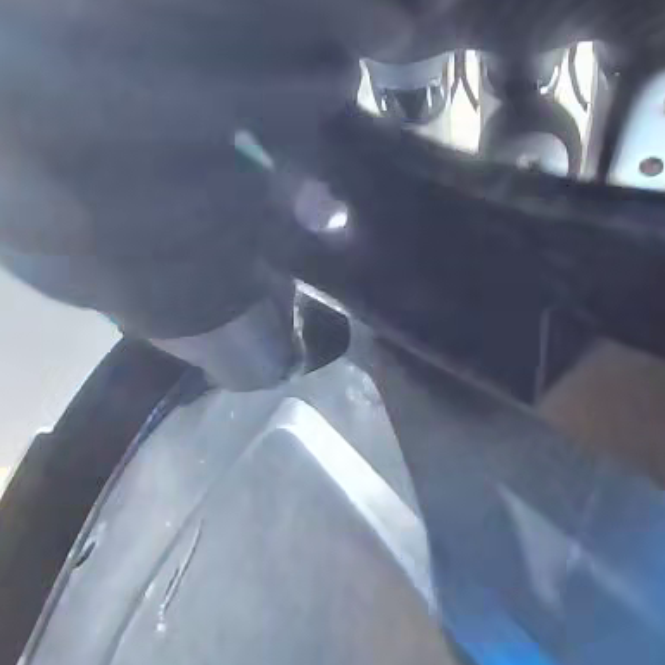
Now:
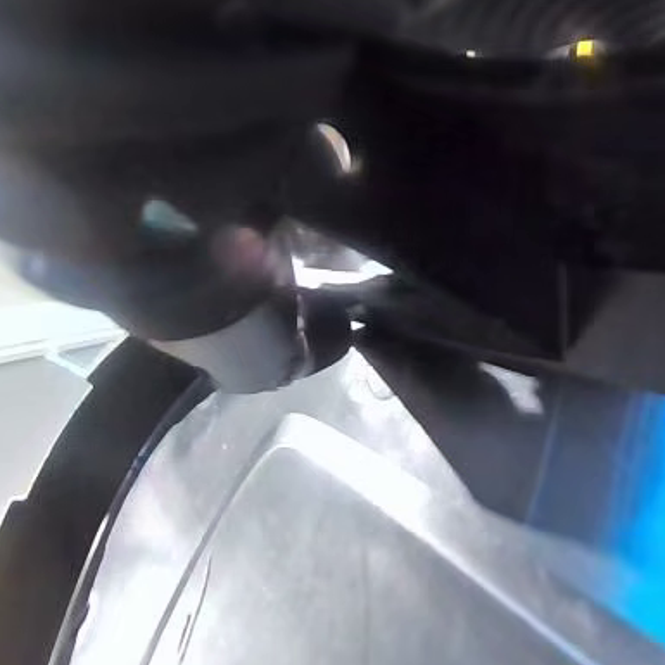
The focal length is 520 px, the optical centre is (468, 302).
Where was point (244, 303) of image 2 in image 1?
on the gripper
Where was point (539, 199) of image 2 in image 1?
moved
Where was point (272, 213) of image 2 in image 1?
on the gripper
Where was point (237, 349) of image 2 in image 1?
on the gripper
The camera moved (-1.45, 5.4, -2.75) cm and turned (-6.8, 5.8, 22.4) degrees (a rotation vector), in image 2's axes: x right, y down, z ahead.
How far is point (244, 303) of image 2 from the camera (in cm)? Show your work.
In image 1: it moves with the camera, so can't triangulate
Depth by eye ≈ 7.4 cm
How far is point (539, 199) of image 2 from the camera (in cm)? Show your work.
In image 1: it moved, so can't triangulate
Depth by eye ≈ 6.8 cm
